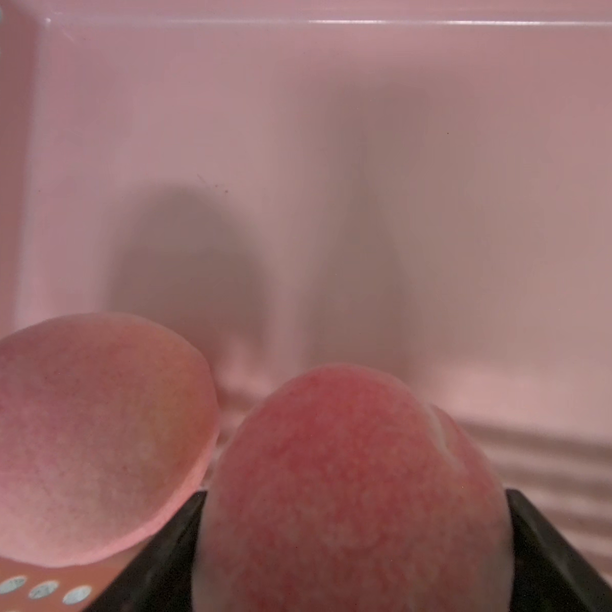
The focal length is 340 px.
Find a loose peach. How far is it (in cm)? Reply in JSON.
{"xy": [55, 440], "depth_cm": 9.1}
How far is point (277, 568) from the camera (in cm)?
6.2
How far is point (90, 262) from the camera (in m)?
0.16
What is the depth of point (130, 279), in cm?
15.5
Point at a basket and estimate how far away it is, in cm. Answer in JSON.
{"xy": [453, 158], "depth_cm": 14.3}
